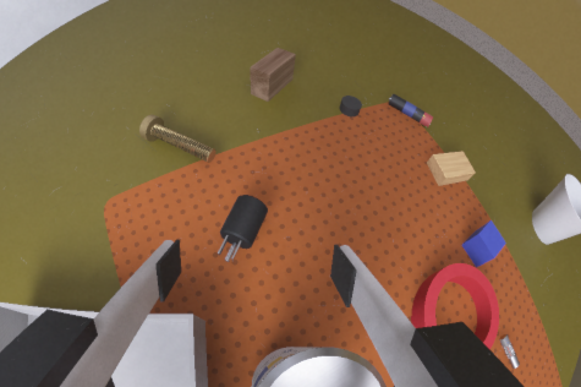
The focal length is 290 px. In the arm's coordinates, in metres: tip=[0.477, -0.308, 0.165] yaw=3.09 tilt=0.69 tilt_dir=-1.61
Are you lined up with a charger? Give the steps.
Charger: at (242, 224)
Going straight down, the gripper lands at: (255, 293)
Error right in the picture: about -0.014 m
Error up in the picture: about 0.052 m
Picture right, in the arm's axes = (cos(yaw), sin(yaw)) = (cos(3.09), sin(3.09)) = (-0.999, 0.052)
Picture up, in the arm's axes = (-sin(yaw), cos(yaw)) = (-0.052, -0.999)
Move = error right * picture right + error up * picture up = -0.014 * (-0.999, 0.052) + 0.052 * (-0.052, -0.999) = (0.011, -0.053) m
New position = tip + move = (0.477, -0.308) + (0.011, -0.053) = (0.488, -0.361) m
Distance to move = sqrt(0.011^2 + (-0.053)^2) = 0.054 m
Lined up (within 0.02 m)? 0.054 >= 0.02, so no
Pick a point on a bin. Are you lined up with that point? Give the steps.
Bin: at (142, 376)
Going straight down, the gripper lands at: (255, 293)
Error right in the picture: about -0.096 m
Error up in the picture: about -0.083 m
Picture right, in the arm's axes = (cos(yaw), sin(yaw)) = (cos(3.09), sin(3.09)) = (-0.999, 0.052)
Picture up, in the arm's axes = (-sin(yaw), cos(yaw)) = (-0.052, -0.999)
Move = error right * picture right + error up * picture up = -0.096 * (-0.999, 0.052) + (-0.083) * (-0.052, -0.999) = (0.100, 0.078) m
New position = tip + move = (0.477, -0.308) + (0.100, 0.078) = (0.577, -0.230) m
Distance to move = sqrt(0.100^2 + 0.078^2) = 0.127 m
Lined up (within 0.02 m)? 0.127 >= 0.02, so no
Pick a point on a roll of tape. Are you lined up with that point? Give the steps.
Roll of tape: at (476, 292)
Going straight down, the gripper lands at: (255, 293)
Error right in the picture: about 0.229 m
Error up in the picture: about -0.008 m
Picture right, in the arm's axes = (cos(yaw), sin(yaw)) = (cos(3.09), sin(3.09)) = (-0.999, 0.052)
Picture up, in the arm's axes = (-sin(yaw), cos(yaw)) = (-0.052, -0.999)
Move = error right * picture right + error up * picture up = 0.229 * (-0.999, 0.052) + (-0.008) * (-0.052, -0.999) = (-0.228, 0.020) m
New position = tip + move = (0.477, -0.308) + (-0.228, 0.020) = (0.249, -0.288) m
Distance to move = sqrt((-0.228)^2 + 0.020^2) = 0.229 m
Lined up (within 0.02 m)? 0.229 >= 0.02, so no
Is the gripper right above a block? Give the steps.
Block: at (483, 244)
Going straight down, the gripper lands at: (255, 293)
Error right in the picture: about 0.236 m
Error up in the picture: about 0.038 m
Picture right, in the arm's axes = (cos(yaw), sin(yaw)) = (cos(3.09), sin(3.09)) = (-0.999, 0.052)
Picture up, in the arm's axes = (-sin(yaw), cos(yaw)) = (-0.052, -0.999)
Move = error right * picture right + error up * picture up = 0.236 * (-0.999, 0.052) + 0.038 * (-0.052, -0.999) = (-0.238, -0.026) m
New position = tip + move = (0.477, -0.308) + (-0.238, -0.026) = (0.239, -0.334) m
Distance to move = sqrt((-0.238)^2 + (-0.026)^2) = 0.239 m
Lined up (within 0.02 m)? 0.239 >= 0.02, so no
